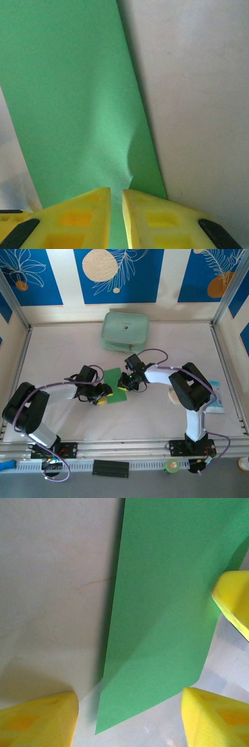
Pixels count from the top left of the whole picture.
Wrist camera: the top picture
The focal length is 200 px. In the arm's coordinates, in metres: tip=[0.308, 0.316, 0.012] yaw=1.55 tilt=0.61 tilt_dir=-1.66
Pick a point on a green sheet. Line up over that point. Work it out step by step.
Green sheet: pixel (72, 104)
Spot straight below the gripper: (120, 197)
Gap right in the picture ~ -0.025 m
Gap up in the picture ~ 0.040 m
Picture right, in the arm's axes = (cos(yaw), sin(yaw)) = (cos(1.55), sin(1.55)) = (0.021, 1.000)
Picture up, in the arm's axes = (-sin(yaw), cos(yaw)) = (-1.000, 0.021)
Move = gap right * picture right + gap up * picture up = -0.025 * (0.021, 1.000) + 0.040 * (-1.000, 0.021) = (-0.041, -0.024) m
New position = tip + move = (0.308, 0.316) + (-0.041, -0.024) = (0.267, 0.292) m
Distance to move = sqrt((-0.041)**2 + (-0.024)**2) = 0.048 m
Lined up to begin with (within 0.02 m)? 0.048 >= 0.02, so no
